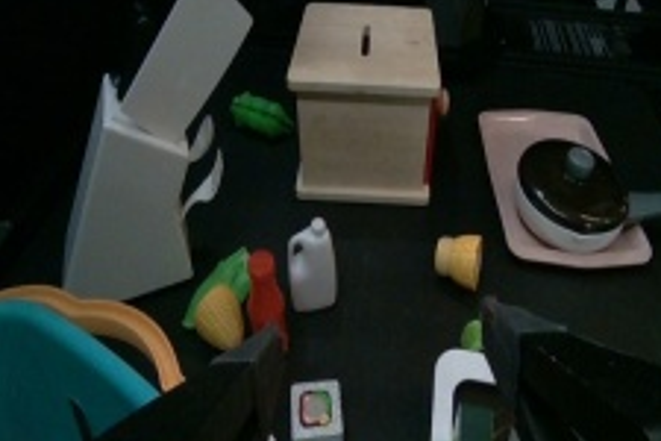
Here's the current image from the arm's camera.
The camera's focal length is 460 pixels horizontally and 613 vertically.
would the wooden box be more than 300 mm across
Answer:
nope
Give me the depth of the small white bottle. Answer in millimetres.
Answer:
380
